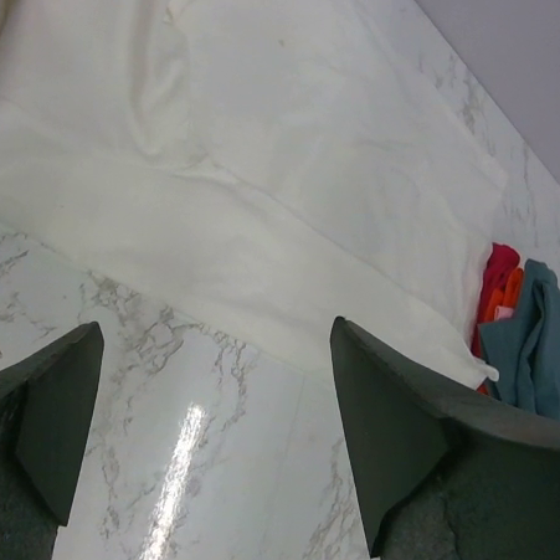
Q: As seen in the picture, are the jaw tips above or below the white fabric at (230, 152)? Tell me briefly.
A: The jaw tips appear below the white fabric at (230, 152) in the picture.
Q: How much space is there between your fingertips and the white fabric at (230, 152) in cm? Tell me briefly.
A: It measures 24.5 centimeters.
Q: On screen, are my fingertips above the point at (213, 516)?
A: Yes.
